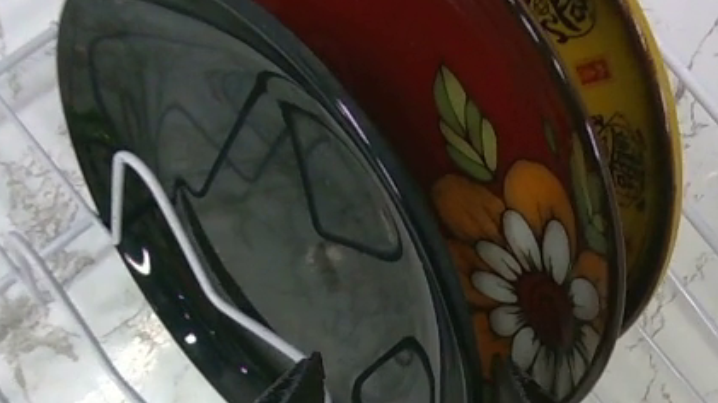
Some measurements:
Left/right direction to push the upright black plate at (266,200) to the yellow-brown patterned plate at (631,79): right.
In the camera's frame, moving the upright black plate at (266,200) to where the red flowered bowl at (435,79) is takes 0.038 m to the right, 0.022 m up and 0.020 m back.
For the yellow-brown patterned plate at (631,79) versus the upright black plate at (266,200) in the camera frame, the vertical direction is up.
